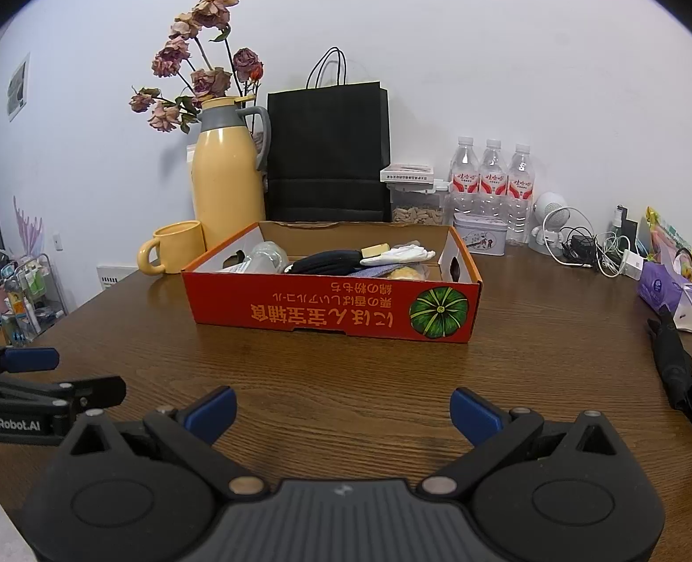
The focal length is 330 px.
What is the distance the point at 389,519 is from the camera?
0.143ft

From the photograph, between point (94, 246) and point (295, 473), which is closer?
point (295, 473)

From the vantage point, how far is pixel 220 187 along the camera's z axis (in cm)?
55.7

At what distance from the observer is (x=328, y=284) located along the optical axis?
32.1cm

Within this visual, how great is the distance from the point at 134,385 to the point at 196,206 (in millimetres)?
416

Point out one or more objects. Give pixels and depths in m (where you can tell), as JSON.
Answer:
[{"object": "tin", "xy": [481, 234], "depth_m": 0.587}, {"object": "white cloth", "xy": [399, 254], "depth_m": 0.358}, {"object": "red cardboard box", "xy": [331, 307], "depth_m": 0.333}, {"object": "black umbrella", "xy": [673, 364]}]

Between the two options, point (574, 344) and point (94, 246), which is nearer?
point (574, 344)

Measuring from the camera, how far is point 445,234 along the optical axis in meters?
0.51

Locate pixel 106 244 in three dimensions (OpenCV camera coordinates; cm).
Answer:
(-96.9, -17.3, 107.3)

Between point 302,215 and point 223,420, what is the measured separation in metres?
0.62

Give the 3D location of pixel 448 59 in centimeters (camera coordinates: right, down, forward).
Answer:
(22.3, -49.6, 57.9)

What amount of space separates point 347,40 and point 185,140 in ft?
1.74

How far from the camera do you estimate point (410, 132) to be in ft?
2.21

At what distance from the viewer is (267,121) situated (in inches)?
21.25

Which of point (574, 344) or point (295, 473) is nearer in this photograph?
point (295, 473)

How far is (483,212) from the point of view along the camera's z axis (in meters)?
0.65

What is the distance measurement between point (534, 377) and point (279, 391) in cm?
24.1

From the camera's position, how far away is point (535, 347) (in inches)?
12.39
